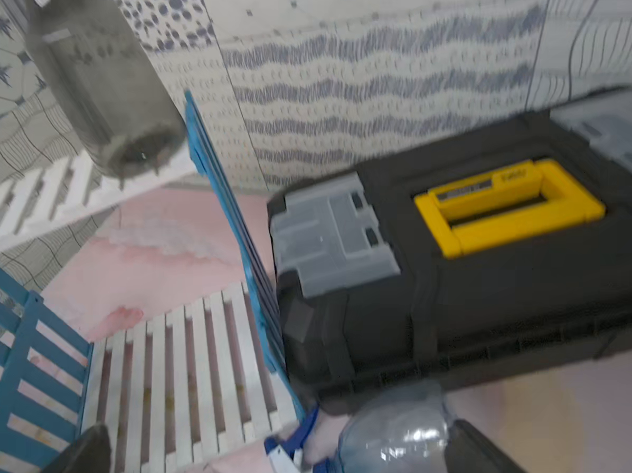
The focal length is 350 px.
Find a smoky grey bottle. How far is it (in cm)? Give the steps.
Location: (100, 81)
Opposite edges: (37, 68), (123, 16)
Span in pixels = sqrt((123 - 37)**2 + (68 - 16)**2) = 100 px
Physical span ~ 6.9 cm
Depth = focal length * physical span / span in pixels = 350 * 6.9 / 100 = 24.1 cm
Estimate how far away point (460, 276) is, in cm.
26.7
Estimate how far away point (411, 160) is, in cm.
36.1
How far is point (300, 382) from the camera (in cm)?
31.6
